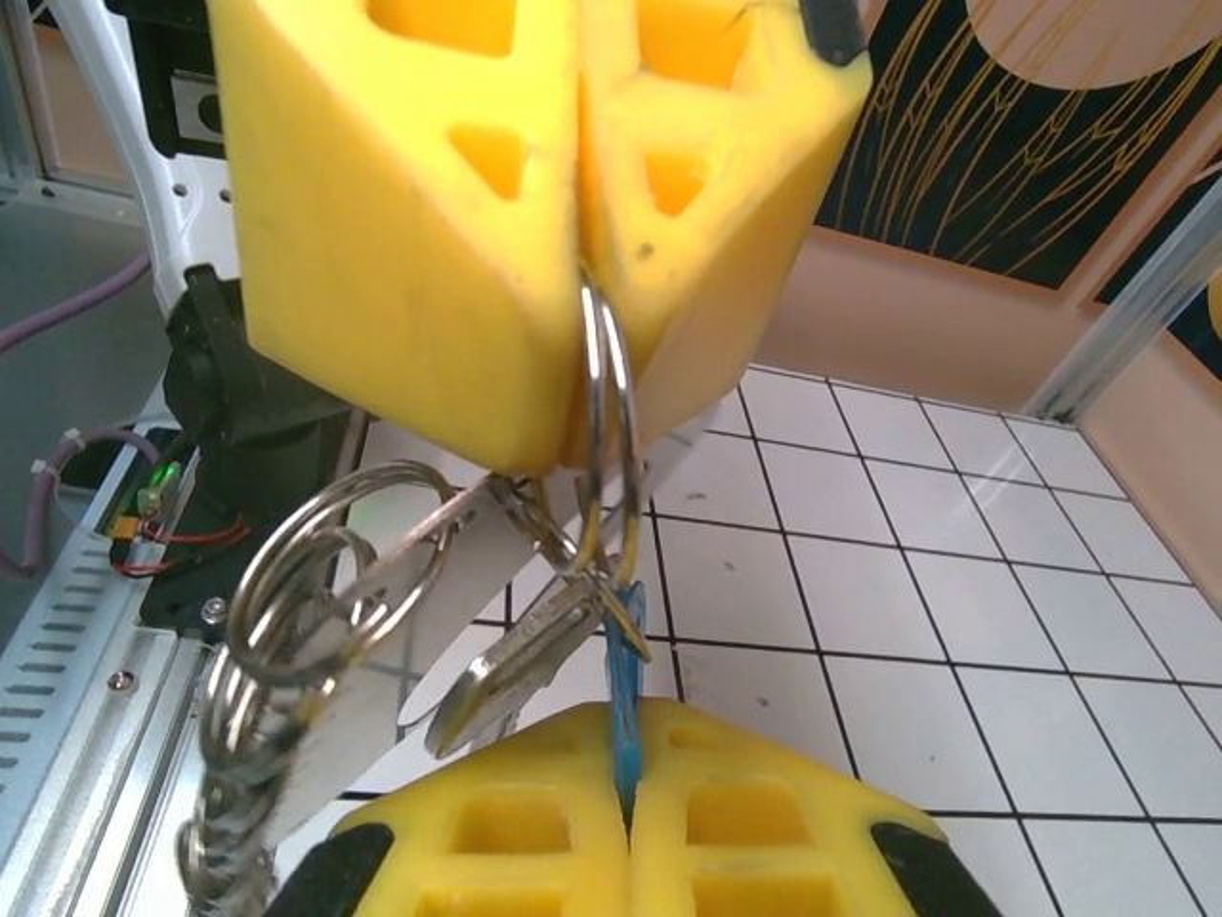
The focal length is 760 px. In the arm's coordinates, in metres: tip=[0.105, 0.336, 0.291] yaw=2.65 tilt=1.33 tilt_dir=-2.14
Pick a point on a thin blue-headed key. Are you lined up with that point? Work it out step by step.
Thin blue-headed key: pixel (623, 717)
Spot straight below the gripper: below the picture
Offset right in the picture ≈ -0.004 m
Offset up in the picture ≈ -0.005 m, after correcting for the viewing angle (in raw pixels, the point is above the landing spot)
Picture right, in the arm's axes = (cos(yaw), sin(yaw)) = (cos(2.65), sin(2.65)) = (-0.882, 0.472)
Picture up, in the arm's axes = (-sin(yaw), cos(yaw)) = (-0.472, -0.882)
Move = offset right * picture right + offset up * picture up = -0.004 * (-0.882, 0.472) + (-0.005) * (-0.472, -0.882) = (0.006, 0.003) m
Target = tip + move = (0.105, 0.336) + (0.006, 0.003) = (0.111, 0.339) m
Distance to move = sqrt(0.006^2 + 0.003^2) = 0.007 m
Lined up (within 0.02 m)? 0.007 < 0.02, so yes
